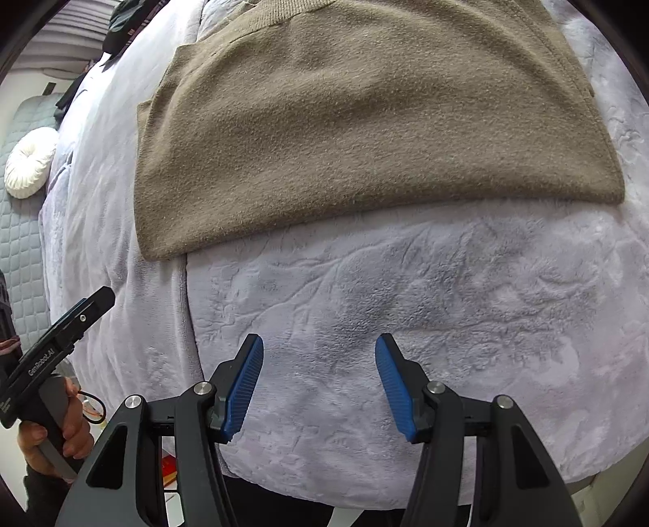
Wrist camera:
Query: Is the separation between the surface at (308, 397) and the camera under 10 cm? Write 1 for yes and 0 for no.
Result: 0
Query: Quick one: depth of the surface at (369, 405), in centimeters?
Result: 12.9 cm.
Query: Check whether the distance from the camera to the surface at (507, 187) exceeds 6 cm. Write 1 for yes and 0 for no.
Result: 1
